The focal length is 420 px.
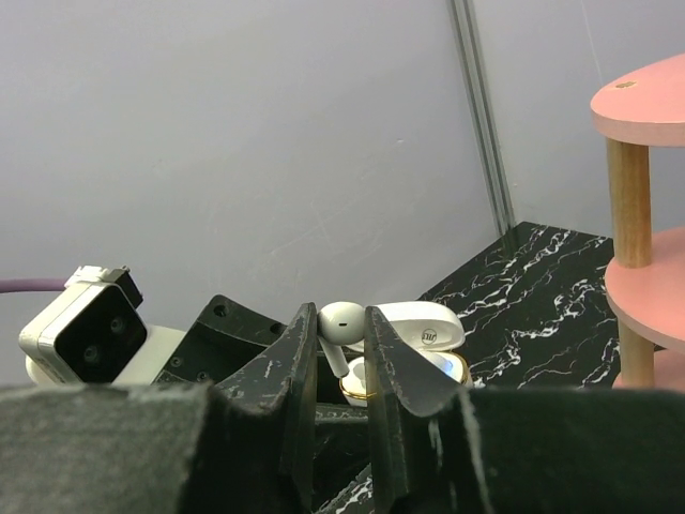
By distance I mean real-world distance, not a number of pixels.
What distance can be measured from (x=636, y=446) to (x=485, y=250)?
2.874ft

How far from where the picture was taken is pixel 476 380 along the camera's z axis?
1.932 ft

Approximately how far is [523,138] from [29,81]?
77.3cm

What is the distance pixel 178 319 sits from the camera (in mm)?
638

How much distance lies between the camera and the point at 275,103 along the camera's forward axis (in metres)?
0.632

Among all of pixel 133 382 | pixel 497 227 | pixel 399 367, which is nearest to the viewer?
pixel 399 367

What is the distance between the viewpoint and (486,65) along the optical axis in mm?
770

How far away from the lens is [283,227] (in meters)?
0.686

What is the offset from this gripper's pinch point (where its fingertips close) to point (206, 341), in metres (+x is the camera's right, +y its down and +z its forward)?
(-0.072, 0.022, 0.070)

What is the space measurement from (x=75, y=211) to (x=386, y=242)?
500 millimetres

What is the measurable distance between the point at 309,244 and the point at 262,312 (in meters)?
0.139

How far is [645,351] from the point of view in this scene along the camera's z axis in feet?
1.412

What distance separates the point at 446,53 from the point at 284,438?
0.819 meters

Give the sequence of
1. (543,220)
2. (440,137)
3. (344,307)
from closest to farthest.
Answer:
1. (344,307)
2. (440,137)
3. (543,220)

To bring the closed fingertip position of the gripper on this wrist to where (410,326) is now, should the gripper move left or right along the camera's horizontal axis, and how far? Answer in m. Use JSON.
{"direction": "right", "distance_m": 0.027}

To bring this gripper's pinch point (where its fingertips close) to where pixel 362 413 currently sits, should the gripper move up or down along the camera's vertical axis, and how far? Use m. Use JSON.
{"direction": "down", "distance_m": 0.042}

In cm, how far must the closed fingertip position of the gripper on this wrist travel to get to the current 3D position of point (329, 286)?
60.7

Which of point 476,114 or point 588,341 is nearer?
point 588,341

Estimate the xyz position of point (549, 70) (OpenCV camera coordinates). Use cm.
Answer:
(33.2, -31.3, 67.9)

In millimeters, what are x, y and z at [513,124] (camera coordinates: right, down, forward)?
(318, -261, 795)

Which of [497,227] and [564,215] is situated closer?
[564,215]

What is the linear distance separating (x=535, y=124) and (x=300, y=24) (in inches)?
17.53

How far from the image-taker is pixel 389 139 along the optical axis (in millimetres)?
743

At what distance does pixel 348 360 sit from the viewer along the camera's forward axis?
19.2 cm

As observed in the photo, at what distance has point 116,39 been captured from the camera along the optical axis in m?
0.518

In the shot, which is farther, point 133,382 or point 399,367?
point 133,382

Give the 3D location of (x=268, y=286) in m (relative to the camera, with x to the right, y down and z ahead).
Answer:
(-0.131, 0.041, 0.698)
